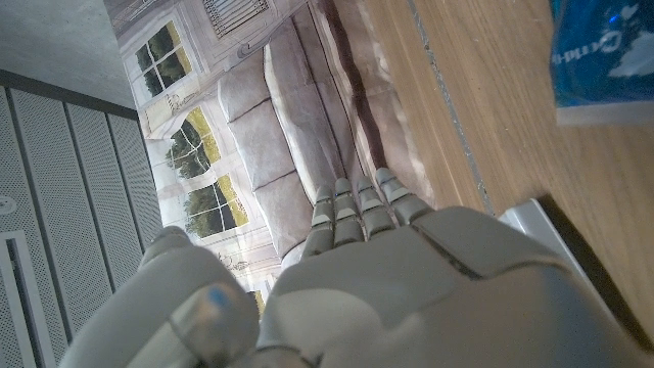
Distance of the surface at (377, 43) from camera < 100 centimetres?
yes
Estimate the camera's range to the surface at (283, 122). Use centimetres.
Maybe 59.2 centimetres.
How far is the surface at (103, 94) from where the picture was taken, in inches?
I'd say 55.3 inches.
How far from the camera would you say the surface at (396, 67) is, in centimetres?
50.8 centimetres from the camera.
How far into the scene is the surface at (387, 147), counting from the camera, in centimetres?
Its depth is about 58.6 centimetres.
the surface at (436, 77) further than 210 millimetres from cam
yes
